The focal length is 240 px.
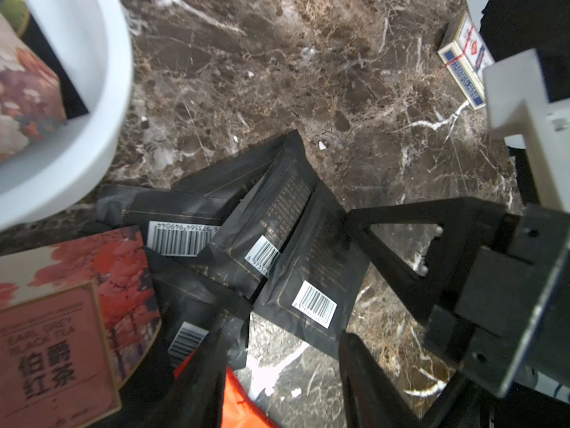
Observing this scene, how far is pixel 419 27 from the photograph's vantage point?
257 millimetres

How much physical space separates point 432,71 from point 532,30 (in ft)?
0.758

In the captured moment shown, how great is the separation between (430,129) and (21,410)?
329 mm

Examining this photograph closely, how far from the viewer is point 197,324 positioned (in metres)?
0.124

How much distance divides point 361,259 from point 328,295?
0.038 meters

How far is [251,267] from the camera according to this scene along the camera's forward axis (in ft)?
0.466

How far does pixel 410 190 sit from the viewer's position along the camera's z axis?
224 millimetres

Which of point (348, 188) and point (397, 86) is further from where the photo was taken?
point (397, 86)

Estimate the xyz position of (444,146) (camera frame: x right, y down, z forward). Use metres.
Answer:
(0.174, -0.069, 0.257)

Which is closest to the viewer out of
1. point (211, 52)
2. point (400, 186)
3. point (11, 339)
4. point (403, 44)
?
point (11, 339)

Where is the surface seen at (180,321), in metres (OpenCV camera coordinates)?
(-0.051, 0.050, 0.120)

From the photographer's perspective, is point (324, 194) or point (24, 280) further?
point (324, 194)

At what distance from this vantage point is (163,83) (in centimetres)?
13.3

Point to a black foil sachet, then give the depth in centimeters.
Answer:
[308, 259], 16.3 centimeters

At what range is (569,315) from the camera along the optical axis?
7.8 centimetres

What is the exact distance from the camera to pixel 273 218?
15.0 centimetres

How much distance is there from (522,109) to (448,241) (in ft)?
0.202

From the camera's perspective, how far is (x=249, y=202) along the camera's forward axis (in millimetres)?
141
